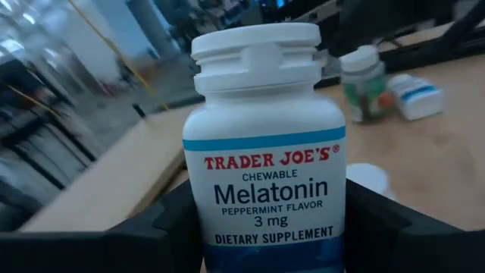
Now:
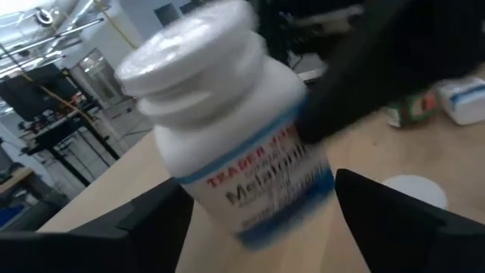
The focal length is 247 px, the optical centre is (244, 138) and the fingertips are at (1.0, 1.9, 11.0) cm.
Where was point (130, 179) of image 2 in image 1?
[117, 176]
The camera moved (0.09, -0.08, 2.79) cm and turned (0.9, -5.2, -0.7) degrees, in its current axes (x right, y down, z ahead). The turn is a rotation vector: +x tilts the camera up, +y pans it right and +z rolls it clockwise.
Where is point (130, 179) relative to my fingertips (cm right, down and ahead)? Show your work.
Match in image 1: (117, 176)
Lens distortion: small, but the parallax is too slight for a reliable depth
Estimated depth ≈ 31.1 cm
Right of the camera ≈ -14.5 cm
Down from the camera ≈ 5.1 cm
From the fingertips = (right, down, depth) - fingertips = (-14.5, 5.1, 31.1) - (1.0, 1.9, 11.0) = (-15.5, 3.2, 20.1) cm
If I closed now, would that point be between the fingertips? no
